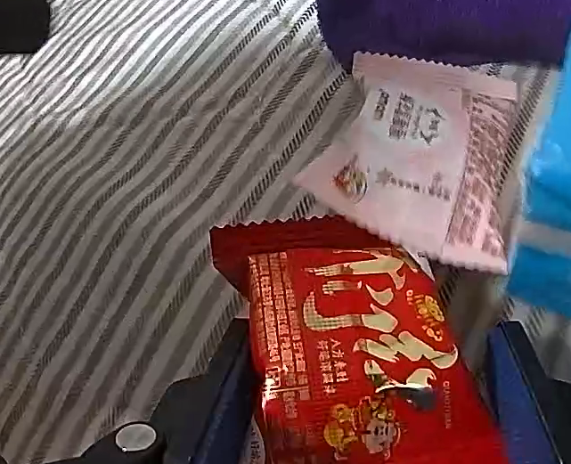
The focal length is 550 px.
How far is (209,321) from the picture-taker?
14.7 centimetres

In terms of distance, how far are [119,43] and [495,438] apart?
21.3 centimetres

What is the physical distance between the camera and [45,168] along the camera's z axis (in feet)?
0.641

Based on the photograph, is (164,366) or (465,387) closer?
(465,387)

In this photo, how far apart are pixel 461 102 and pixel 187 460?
4.72 inches

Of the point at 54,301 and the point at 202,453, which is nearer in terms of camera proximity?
the point at 202,453

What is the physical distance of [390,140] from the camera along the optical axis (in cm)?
13.4

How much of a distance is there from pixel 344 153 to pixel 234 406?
0.232 feet

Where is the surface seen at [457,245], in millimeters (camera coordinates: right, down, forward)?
(39, 3, 122)

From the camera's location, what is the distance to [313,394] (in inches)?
3.88

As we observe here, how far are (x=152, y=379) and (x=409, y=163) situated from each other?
0.290 feet

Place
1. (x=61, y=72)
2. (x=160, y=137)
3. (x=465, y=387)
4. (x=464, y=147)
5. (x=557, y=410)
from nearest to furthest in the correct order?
1. (x=557, y=410)
2. (x=465, y=387)
3. (x=464, y=147)
4. (x=160, y=137)
5. (x=61, y=72)

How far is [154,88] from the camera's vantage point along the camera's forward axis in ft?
0.671

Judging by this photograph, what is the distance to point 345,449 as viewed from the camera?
0.308 feet

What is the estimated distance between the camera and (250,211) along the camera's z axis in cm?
16.3

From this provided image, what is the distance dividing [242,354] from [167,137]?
10.6 cm

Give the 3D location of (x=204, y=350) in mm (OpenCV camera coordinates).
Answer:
(-22, 31, 143)

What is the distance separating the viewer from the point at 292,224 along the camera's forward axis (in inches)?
5.04

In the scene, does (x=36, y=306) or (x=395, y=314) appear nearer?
(x=395, y=314)

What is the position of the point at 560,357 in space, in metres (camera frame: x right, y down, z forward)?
(0.066, 0.032, 0.120)

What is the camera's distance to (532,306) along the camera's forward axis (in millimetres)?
127

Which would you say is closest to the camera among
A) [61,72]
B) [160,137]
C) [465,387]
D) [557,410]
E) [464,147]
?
[557,410]

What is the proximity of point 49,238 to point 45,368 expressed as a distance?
1.83 inches
